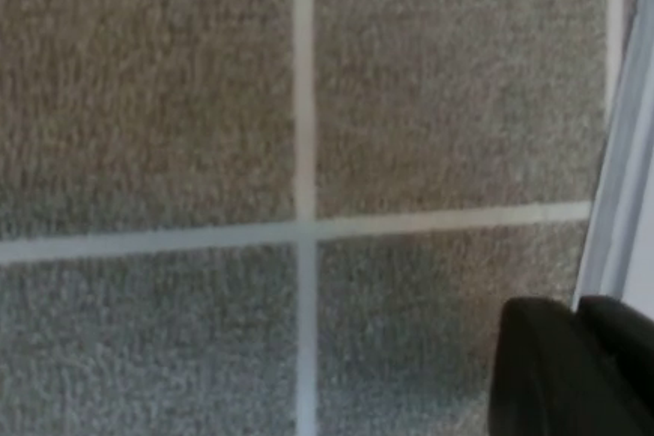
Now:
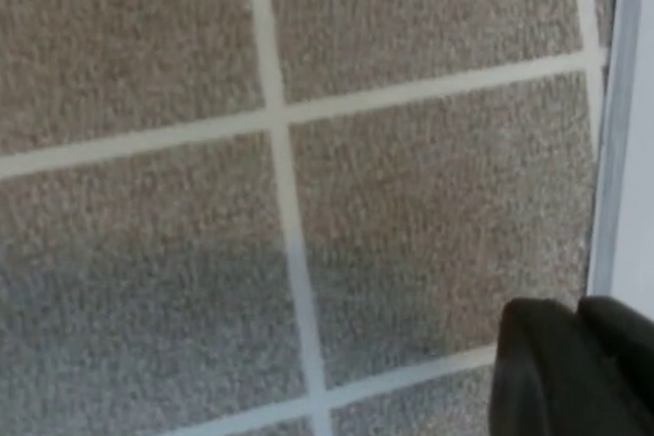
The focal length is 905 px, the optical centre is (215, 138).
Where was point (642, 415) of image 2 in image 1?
on the gripper
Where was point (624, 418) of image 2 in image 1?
on the gripper
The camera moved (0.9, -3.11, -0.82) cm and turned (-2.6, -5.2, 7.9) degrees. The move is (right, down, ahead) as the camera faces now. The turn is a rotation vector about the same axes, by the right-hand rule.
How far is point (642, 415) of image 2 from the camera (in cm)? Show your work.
In image 1: it moves with the camera, so can't triangulate
Estimated depth ≈ 8.3 cm
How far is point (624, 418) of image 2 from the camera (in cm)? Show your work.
In image 1: it moves with the camera, so can't triangulate
Estimated depth ≈ 8.2 cm
